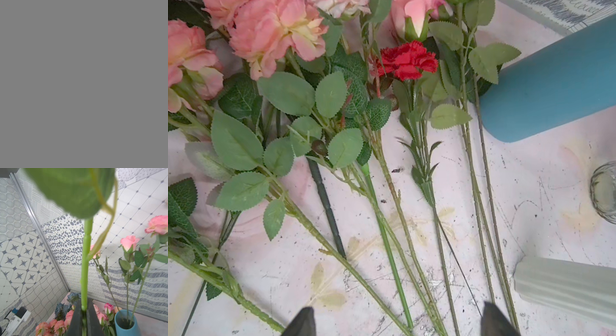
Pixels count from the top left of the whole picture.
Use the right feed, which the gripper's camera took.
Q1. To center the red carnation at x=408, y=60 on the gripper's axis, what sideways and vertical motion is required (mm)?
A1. 10 millimetres right / 39 millimetres up

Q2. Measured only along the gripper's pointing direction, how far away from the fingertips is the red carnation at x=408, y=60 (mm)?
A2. 259 millimetres

